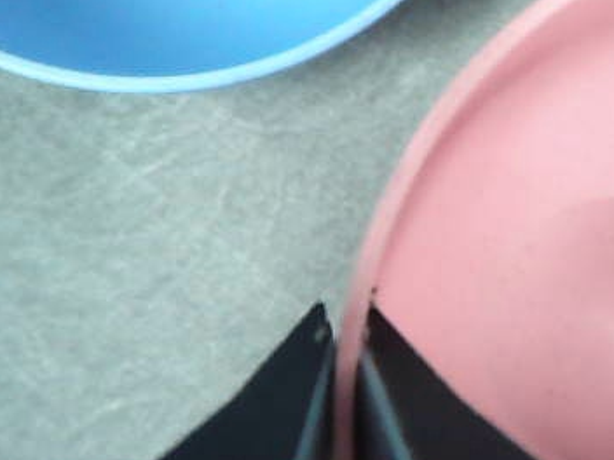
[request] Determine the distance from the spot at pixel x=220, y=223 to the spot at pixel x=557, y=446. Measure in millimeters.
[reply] 101 millimetres.
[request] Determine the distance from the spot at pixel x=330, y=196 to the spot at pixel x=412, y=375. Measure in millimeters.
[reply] 114 millimetres.
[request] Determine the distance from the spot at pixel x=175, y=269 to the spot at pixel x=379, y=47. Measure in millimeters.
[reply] 83 millimetres.
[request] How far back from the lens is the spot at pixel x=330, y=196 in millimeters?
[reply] 214 millimetres.
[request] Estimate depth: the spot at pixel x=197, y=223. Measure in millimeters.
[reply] 215 millimetres.
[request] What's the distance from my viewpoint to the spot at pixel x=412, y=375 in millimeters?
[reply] 105 millimetres.
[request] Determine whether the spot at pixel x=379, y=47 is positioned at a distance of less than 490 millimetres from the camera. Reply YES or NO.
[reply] YES.
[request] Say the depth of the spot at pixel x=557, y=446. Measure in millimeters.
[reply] 178 millimetres.
